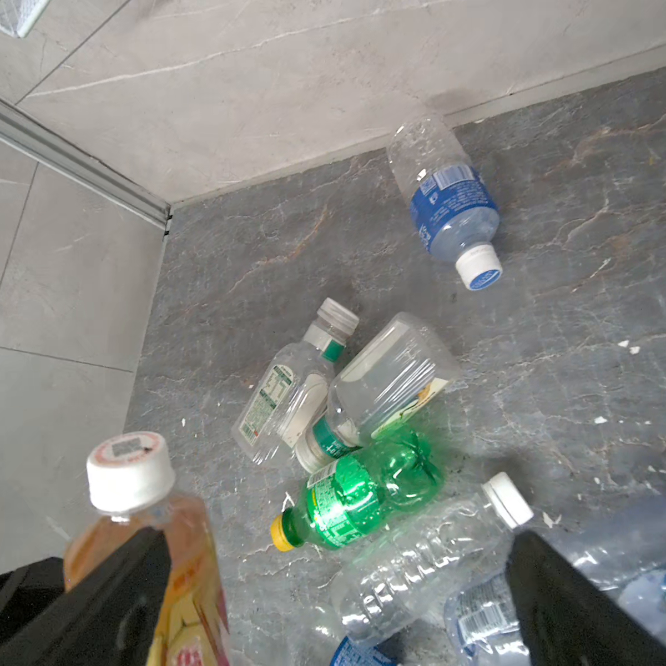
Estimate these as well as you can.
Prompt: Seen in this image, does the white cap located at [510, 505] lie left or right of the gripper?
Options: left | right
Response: right

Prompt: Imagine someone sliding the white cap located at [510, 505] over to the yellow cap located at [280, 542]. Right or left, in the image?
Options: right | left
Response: left

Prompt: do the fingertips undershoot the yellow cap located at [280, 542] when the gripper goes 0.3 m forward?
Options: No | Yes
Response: No

